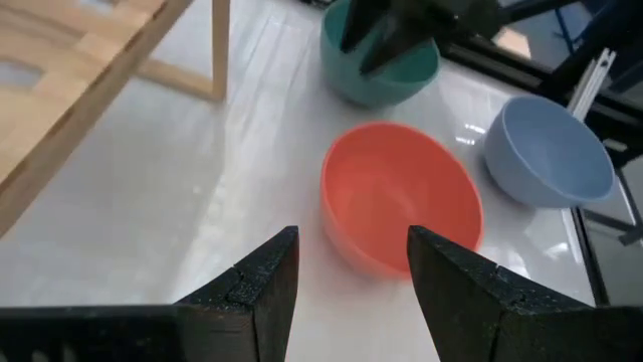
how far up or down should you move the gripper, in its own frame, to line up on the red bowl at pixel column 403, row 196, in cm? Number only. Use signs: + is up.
-7.8
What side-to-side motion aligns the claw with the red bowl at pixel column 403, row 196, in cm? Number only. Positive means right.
7.5
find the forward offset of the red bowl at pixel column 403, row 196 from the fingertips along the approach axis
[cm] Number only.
23.1
